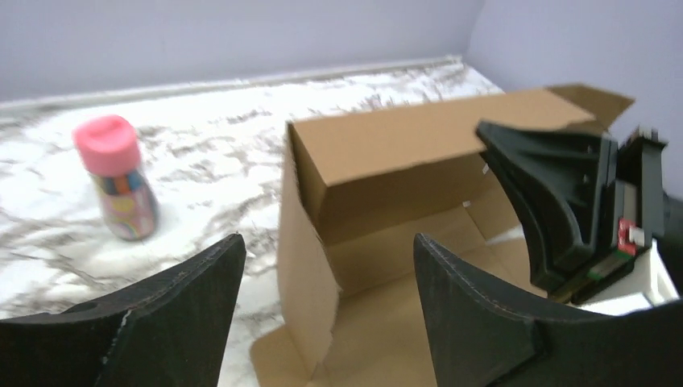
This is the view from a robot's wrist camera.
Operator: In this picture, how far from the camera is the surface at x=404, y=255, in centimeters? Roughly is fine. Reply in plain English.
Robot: From the viewpoint of this photo, the surface at x=404, y=255 is 41 cm away.
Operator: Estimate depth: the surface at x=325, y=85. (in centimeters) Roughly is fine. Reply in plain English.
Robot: The surface at x=325, y=85 has a depth from the camera of 63 cm.
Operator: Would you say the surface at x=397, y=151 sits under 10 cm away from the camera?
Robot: no
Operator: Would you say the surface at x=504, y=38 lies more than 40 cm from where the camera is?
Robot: yes
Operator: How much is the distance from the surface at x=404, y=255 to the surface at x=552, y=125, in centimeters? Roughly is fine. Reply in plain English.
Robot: The surface at x=552, y=125 lies at a distance from the surface at x=404, y=255 of about 20 cm.
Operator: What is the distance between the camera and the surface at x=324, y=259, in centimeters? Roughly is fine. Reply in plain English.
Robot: From the lens, the surface at x=324, y=259 is about 19 cm away.
